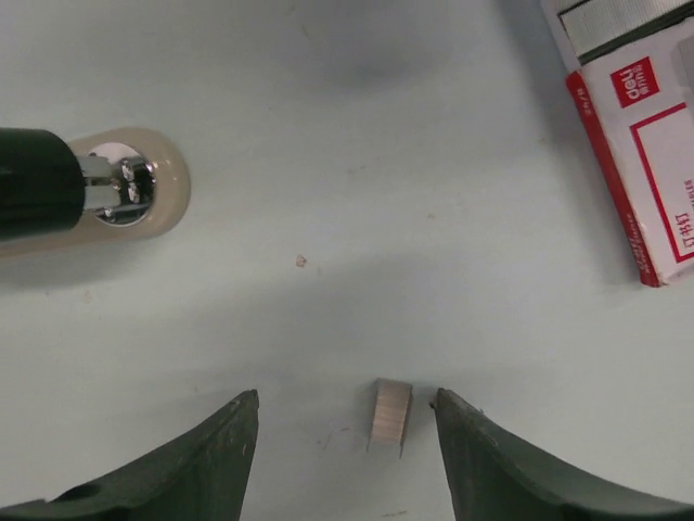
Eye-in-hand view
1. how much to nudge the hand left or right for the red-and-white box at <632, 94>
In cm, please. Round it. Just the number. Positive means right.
8
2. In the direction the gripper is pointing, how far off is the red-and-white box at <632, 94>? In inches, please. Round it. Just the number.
1
